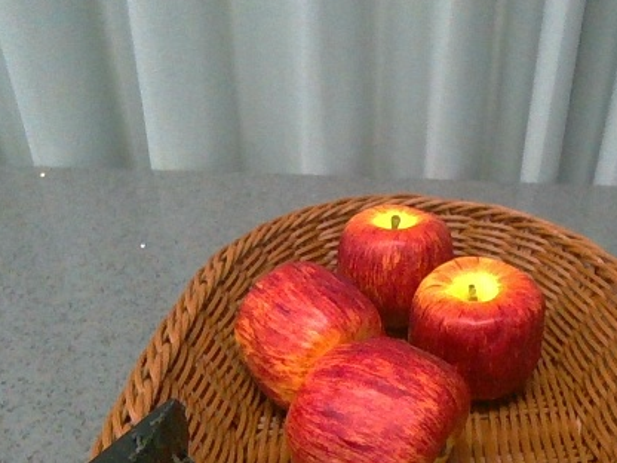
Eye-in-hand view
In this picture, how far from the camera is the surface at [239, 223] (centimeters)?
53.1
Between the surface at [232, 255] and the surface at [421, 331], which is at greater depth?
surface at [232, 255]
Distance of the surface at [166, 250] from the lens (centimeters)?
49.0
depth of the surface at [83, 296]
[centimeters]
43.0
Could you check which is nearer to the camera, the surface at [8, 172] or the surface at [103, 269]?
surface at [103, 269]
What's the spatial distance between the surface at [421, 331] and the surface at [232, 255] (centimeters)?
11.6
Work out how far the surface at [166, 250] is from the surface at [239, 223]. [centimeters]
7.1
